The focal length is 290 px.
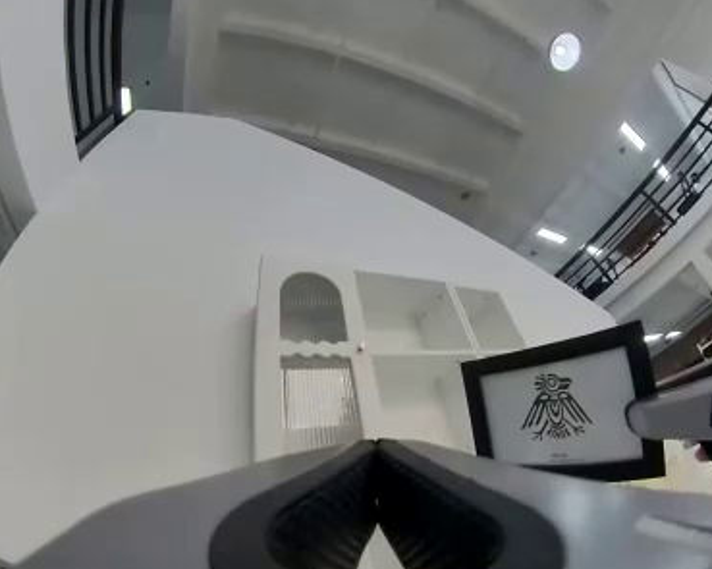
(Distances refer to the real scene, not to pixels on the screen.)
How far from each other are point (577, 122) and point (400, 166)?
3.513m

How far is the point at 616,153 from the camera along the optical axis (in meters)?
4.270

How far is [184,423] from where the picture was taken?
708 millimetres

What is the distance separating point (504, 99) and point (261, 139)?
450.8 centimetres

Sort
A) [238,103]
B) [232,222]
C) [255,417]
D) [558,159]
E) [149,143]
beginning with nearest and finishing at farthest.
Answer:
[255,417], [232,222], [149,143], [238,103], [558,159]

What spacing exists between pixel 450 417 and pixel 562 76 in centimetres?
578.9

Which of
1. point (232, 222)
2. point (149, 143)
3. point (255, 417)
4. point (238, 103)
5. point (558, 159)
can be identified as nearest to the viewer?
point (255, 417)

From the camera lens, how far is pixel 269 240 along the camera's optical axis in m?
1.318

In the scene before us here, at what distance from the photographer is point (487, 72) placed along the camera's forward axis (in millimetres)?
3997

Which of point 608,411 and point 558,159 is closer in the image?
point 608,411

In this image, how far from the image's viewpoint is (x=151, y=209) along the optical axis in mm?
1209

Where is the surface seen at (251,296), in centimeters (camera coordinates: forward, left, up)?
(107.9, 39.5, -4.2)

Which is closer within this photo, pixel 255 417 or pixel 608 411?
pixel 608 411

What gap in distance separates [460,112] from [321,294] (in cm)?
527.2

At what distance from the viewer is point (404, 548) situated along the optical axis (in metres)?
0.080

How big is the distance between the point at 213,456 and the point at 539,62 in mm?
6122

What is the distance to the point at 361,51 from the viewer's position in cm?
380.4

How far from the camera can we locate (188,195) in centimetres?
135.2

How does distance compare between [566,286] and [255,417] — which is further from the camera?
[566,286]

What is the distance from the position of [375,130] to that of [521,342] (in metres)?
4.825

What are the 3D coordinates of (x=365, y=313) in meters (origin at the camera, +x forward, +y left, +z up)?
(1.152, -0.037, -0.115)

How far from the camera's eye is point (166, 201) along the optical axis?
127.6 cm

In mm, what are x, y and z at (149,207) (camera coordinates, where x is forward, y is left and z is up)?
(1212, 966, 367)
